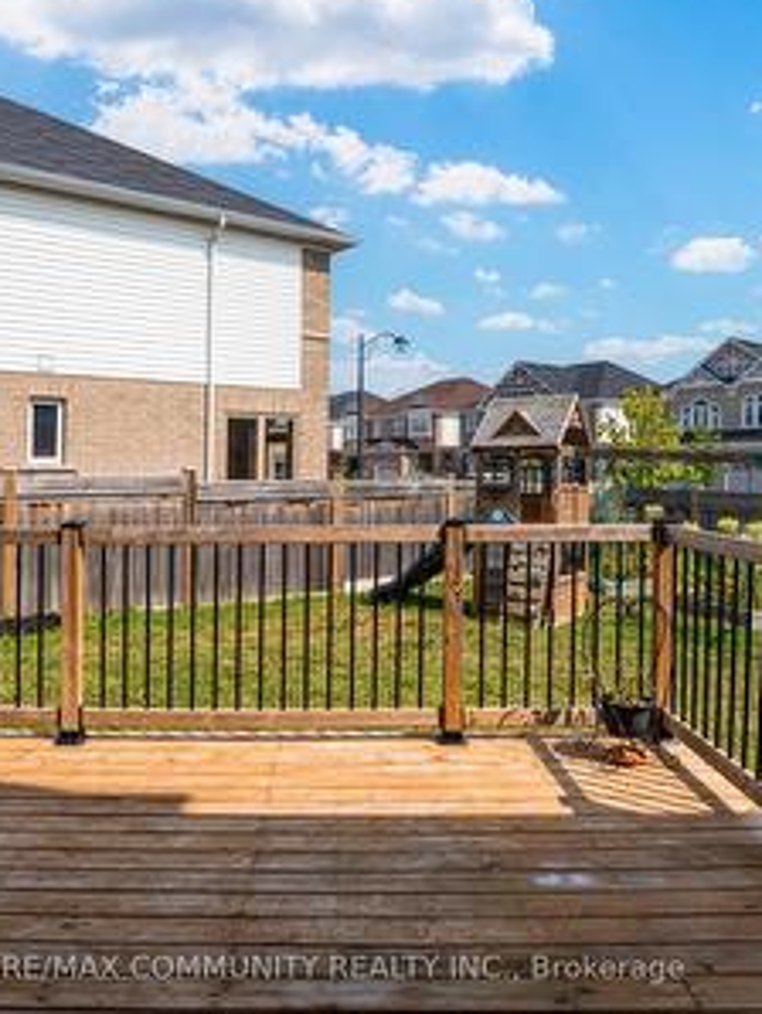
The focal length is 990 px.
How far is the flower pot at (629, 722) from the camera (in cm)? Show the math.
Endpoints: (598, 715), (660, 722)
Real span ≈ 33.0 cm
Span in the image = √((660 - 598)² + (722 - 715)²) = 62 px
Depth = focal length · real span / span in the image = 990 · 33.0 / 62 = 526.9 cm
